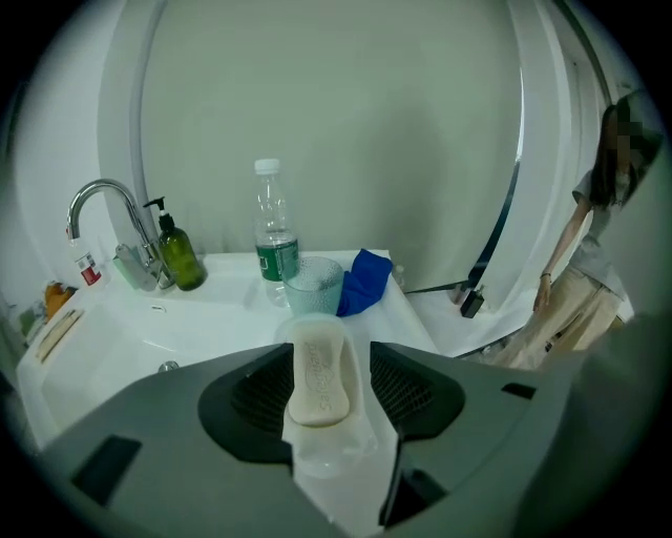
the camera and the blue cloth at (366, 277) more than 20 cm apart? yes
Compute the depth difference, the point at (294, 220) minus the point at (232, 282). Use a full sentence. The front-to-back separation from the point at (232, 282) back to the point at (294, 220) is 17.3 cm.
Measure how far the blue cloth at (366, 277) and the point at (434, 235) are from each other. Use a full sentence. The blue cloth at (366, 277) and the point at (434, 235) are 47.6 cm apart.
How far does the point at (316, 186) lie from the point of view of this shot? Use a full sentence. The camera is separated from the point at (316, 186) by 43.9 cm.
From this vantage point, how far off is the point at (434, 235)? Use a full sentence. The distance between the lens and the point at (434, 235) is 59.2 cm.
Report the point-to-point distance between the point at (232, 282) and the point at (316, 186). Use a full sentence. The estimated distance from the point at (316, 186) to the point at (232, 282) is 34.6 cm.
